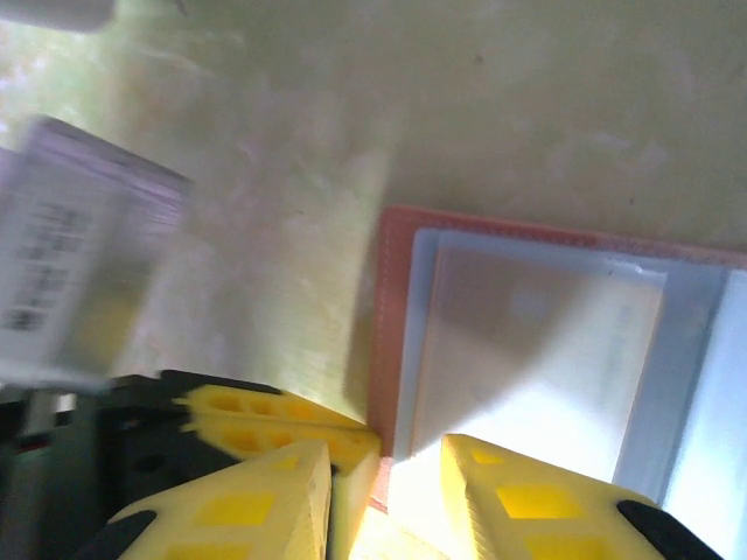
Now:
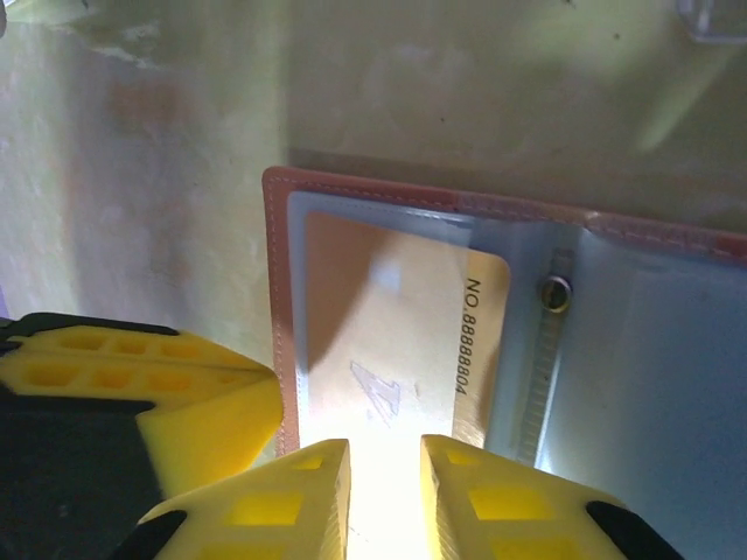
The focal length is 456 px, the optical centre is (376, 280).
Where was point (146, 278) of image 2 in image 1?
[196, 295]
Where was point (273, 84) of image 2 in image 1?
[434, 136]
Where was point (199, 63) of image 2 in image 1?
[336, 99]
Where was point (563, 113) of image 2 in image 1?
out of view
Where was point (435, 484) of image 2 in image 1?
on the gripper
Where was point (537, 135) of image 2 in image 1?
[728, 230]
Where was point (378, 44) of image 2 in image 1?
[572, 126]
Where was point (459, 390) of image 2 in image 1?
[628, 437]
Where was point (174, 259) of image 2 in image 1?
[246, 281]
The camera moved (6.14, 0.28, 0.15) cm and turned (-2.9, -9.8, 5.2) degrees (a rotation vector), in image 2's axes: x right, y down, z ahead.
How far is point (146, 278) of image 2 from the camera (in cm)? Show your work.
In image 1: (196, 295)
Lens distortion: small
Without the rotation = (196, 295) rotated by (2.9, 9.8, -5.2) degrees = (282, 284)
Shift in x = 282 − 146 = 136 px
Pixels from centre = 282 − 376 = -94 px
Depth = (focal length × move right − pixels from centre × move ahead) / shift = (456 × 6.14 − (-94) × 0.15) / 136 = (2799.84 − (-14.1)) / 136 = 2813.94 / 136 = 20.7 cm
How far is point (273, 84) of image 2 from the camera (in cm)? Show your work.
In image 1: (434, 136)
Lens distortion: small
Without the rotation = (434, 136) rotated by (2.9, 9.8, -5.2) degrees = (502, 96)
Shift in x = 502 − 273 = 229 px
Pixels from centre = 502 − 376 = 126 px
Depth = (focal length × move right − pixels from centre × move ahead) / shift = (456 × 6.14 − 126 × 0.15) / 229 = (2799.84 − 18.9) / 229 = 2780.94 / 229 = 12.1 cm
